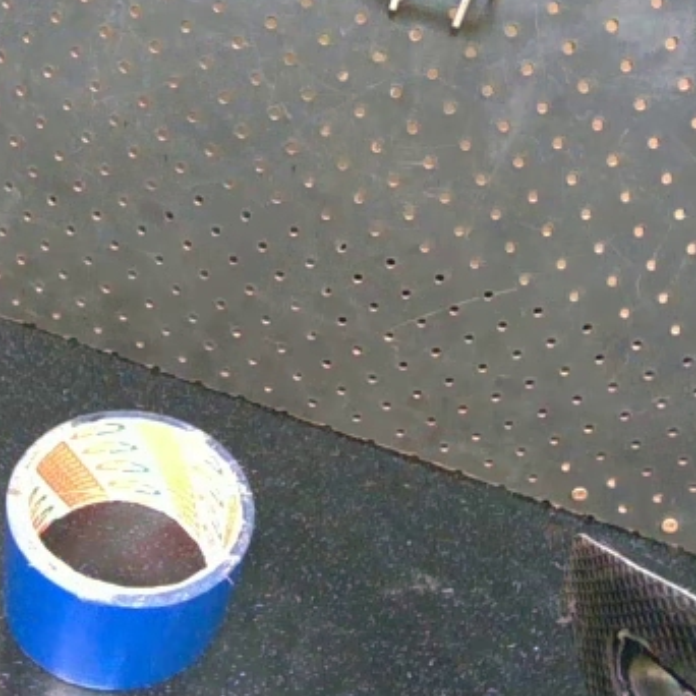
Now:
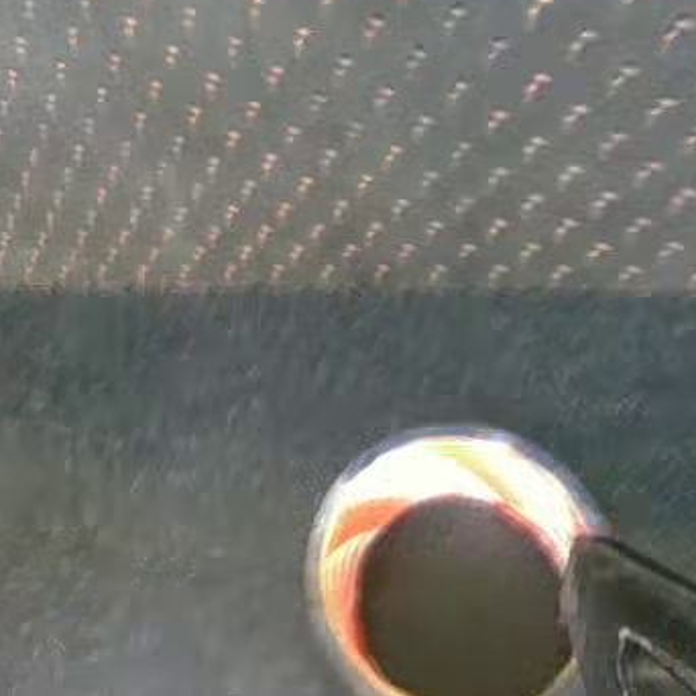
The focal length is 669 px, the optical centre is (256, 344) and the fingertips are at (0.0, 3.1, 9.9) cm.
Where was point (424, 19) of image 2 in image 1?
[242, 161]
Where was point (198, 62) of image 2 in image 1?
[82, 120]
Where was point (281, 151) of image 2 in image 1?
[111, 211]
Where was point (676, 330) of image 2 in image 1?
[341, 454]
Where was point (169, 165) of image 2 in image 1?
[13, 189]
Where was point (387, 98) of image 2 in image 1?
[201, 203]
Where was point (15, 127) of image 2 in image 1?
out of view
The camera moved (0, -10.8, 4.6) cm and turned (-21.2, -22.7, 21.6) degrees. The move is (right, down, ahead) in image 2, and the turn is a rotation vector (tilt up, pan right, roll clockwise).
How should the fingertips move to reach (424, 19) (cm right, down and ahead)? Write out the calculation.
In image 1: (242, 161)
Lens distortion: small
Corrected for the turn = (242, 161) rotated by (21.2, 22.7, -21.6) degrees = (397, -201)
Disparity in y = -201 - 19 = -220 px
Pixels from centre = -201 - 344 = -545 px
Depth = (focal length * move down - pixels from centre * move ahead) / disparity = (669 * (-10.8) - (-545) * 4.6) / (-220) = (-7225.2 - (-2507)) / (-220) = -4718.2 / (-220) = 21.4 cm
Right of the camera = (x - centre x) * depth / focal length = (424 - 256) * 21.4 / 669 = 5.4 cm
Down from the camera = (y - centre y) * depth / focal length = (19 - 344) * 21.4 / 669 = -10.4 cm
Offset = (right, down, depth) - fingertips = (5.4, -10.4, 21.4) - (0.0, 3.1, 9.9) = (5.4, -13.5, 11.5) cm
Would the fingertips close on that exact spot? no
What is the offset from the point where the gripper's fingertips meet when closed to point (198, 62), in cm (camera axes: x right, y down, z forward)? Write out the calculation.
In image 1: (82, 120)
Lens distortion: small
Corrected for the turn = (82, 120) rotated by (21.2, 22.7, -21.6) degrees = (208, -137)
Disparity in y = -137 - 62 = -199 px
Pixels from centre = -137 - 344 = -481 px
Depth = (focal length * move down - pixels from centre * move ahead) / disparity = (669 * (-10.8) - (-481) * 4.6) / (-199) = (-7225.2 - (-2212.6)) / (-199) = -5012.6 / (-199) = 25.2 cm
Right of the camera = (x - centre x) * depth / focal length = (198 - 256) * 25.2 / 669 = -2.2 cm
Down from the camera = (y - centre y) * depth / focal length = (62 - 344) * 25.2 / 669 = -10.6 cm
Offset = (right, down, depth) - fingertips = (-2.2, -10.6, 25.2) - (0.0, 3.1, 9.9) = (-2.2, -13.7, 15.3) cm
Would the fingertips close on that exact spot? no
